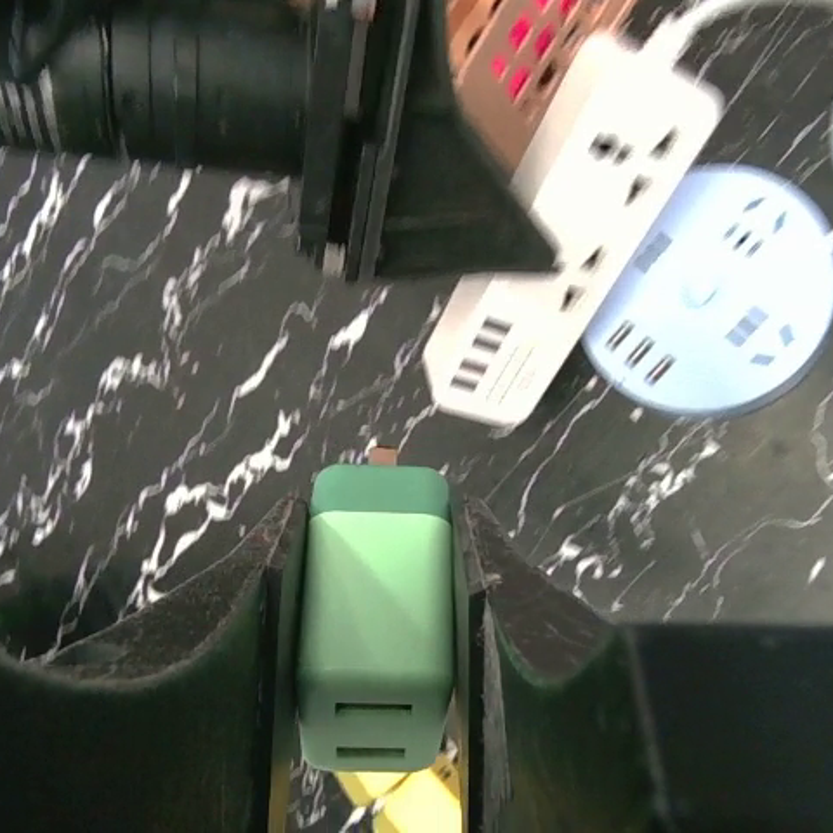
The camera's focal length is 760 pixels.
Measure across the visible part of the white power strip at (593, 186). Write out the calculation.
Physical size ≈ 16.1 cm
Edges: (470, 419), (665, 53)
Apparent size = √((665 − 470)² + (419 − 53)²) = 415 px
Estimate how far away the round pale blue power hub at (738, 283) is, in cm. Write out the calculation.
Physical size ≈ 10.7 cm
Edges: (658, 410), (798, 190)
Apparent size = √((798 − 658)² + (410 − 190)²) = 261 px
Depth = focal length × physical size / apparent size = 760 × 10.7 / 261 = 31.2 cm
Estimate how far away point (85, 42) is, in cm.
20.9
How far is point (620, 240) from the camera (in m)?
0.289
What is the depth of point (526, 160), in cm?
28.4
